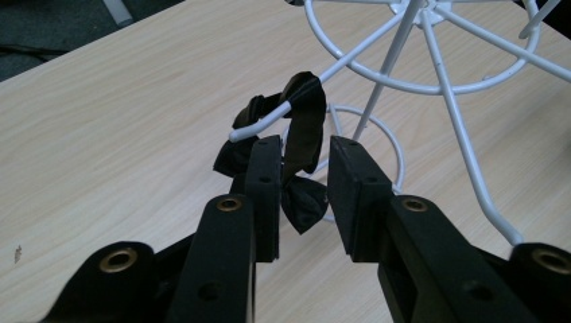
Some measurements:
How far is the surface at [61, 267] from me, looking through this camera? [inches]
It's about 10.8 inches away.

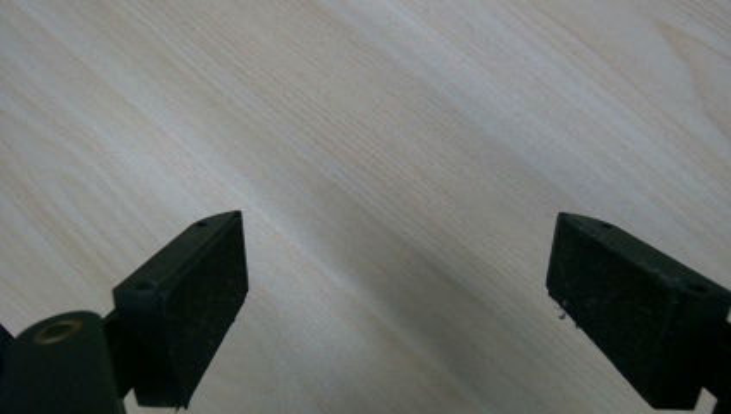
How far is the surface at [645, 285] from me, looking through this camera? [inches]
It's about 2.7 inches away.

